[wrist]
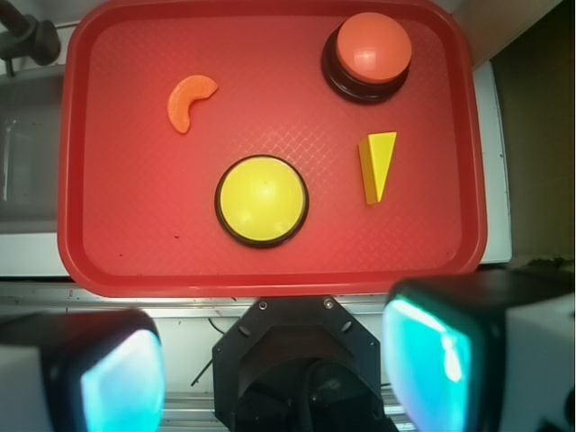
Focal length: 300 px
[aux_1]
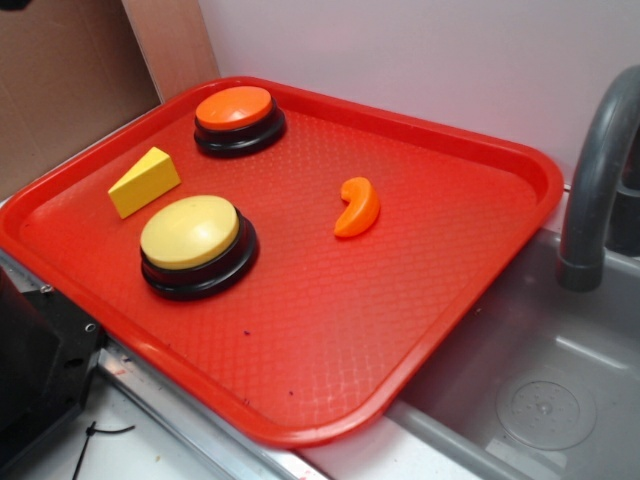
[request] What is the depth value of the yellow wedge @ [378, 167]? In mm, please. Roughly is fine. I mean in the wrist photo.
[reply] 257mm
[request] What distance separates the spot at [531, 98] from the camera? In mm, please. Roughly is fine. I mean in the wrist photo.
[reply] 266mm
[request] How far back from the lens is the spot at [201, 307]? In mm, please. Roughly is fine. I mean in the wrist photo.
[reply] 287mm
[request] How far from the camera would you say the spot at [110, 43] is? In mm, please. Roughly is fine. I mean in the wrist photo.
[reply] 295mm
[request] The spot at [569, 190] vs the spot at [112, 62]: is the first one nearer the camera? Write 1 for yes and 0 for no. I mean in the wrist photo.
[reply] 1
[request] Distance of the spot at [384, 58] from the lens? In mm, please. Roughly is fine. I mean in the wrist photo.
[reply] 262mm
